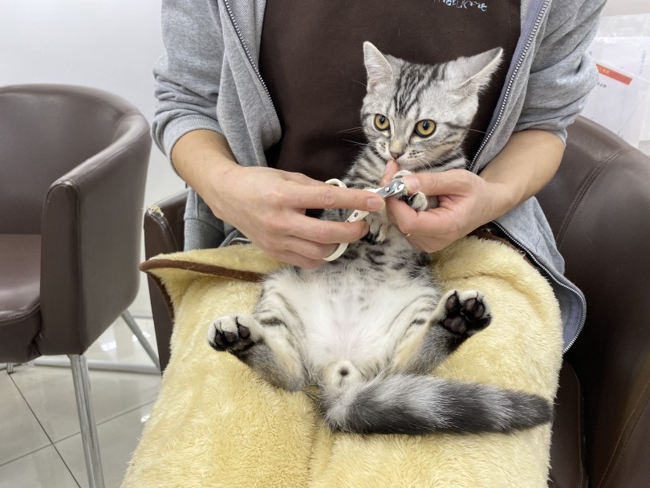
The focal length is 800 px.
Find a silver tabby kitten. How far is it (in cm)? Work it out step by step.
Pixel: (384, 283)
Edges: (362, 431), (420, 65)
Apparent size = √((420 − 362)² + (431 − 65)²) = 371 px
Physical size ≈ 34.0 cm
Distance from the camera = focal length × physical size / apparent size = 800 × 34.0 / 371 = 73.3 cm
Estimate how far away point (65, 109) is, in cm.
108.7
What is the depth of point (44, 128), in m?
1.09
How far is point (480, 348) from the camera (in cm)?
67.2
